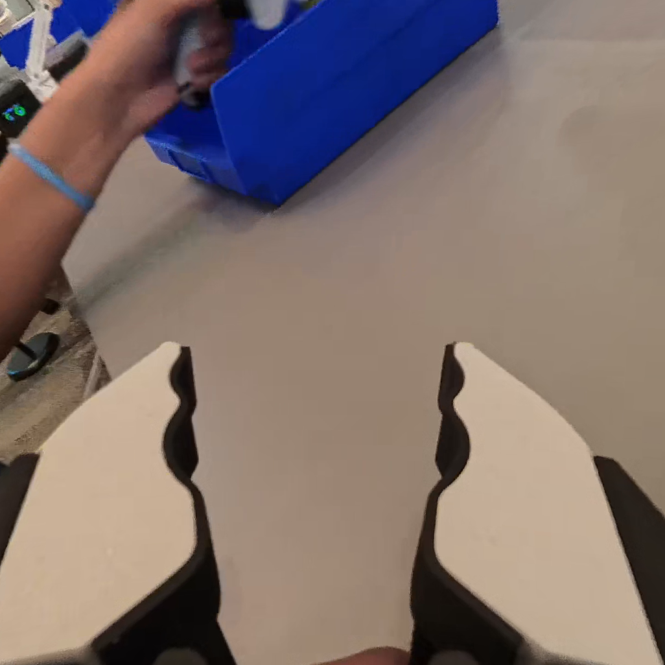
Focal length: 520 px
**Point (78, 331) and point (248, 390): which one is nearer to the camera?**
point (248, 390)

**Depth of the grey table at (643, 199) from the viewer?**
0.273 m

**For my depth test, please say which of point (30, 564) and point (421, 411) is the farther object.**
point (421, 411)

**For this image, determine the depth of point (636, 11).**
0.407 m

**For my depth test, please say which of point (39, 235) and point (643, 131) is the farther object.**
point (39, 235)

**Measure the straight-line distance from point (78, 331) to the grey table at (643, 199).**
2.211 m

